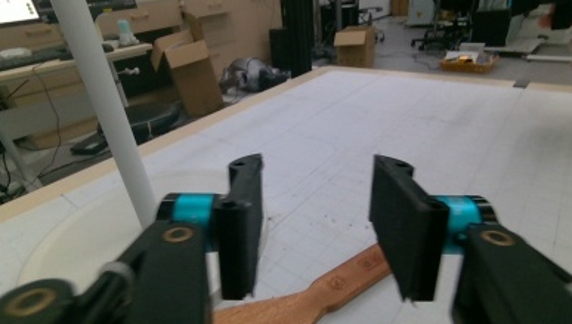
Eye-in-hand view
(1) Camera-wise, pixel [151, 12] or pixel [243, 48], which is closer?
A) pixel [151, 12]
B) pixel [243, 48]
Solution: A) pixel [151, 12]
(2) Camera-wise, pixel [219, 172] or pixel [249, 314], which is closer?
A) pixel [219, 172]
B) pixel [249, 314]
Solution: B) pixel [249, 314]
(3) Camera-wise, pixel [396, 42] or pixel [49, 241], which is closer?
A) pixel [49, 241]
B) pixel [396, 42]
Solution: A) pixel [49, 241]
(4) Taking depth into account, what's the distance between pixel [151, 12] and pixel [219, 172]?
A) 24.94 meters
B) 11.74 meters
C) 2.60 meters
D) 5.52 meters
Solution: C) 2.60 meters
(5) Please compute the straight-line distance between pixel [49, 241] and pixel [226, 90].
A) 2.57 meters
B) 5.50 meters
C) 11.79 meters
D) 1.20 meters
Solution: A) 2.57 meters
(6) What's the range from the camera to pixel [226, 90]?
A) 1.43 meters
B) 2.75 meters
C) 5.30 meters
Solution: B) 2.75 meters
(7) Report the point-to-point distance between pixel [396, 42] and pixel [243, 48].
A) 3.46 meters
B) 5.39 meters
C) 2.22 meters
Solution: C) 2.22 meters
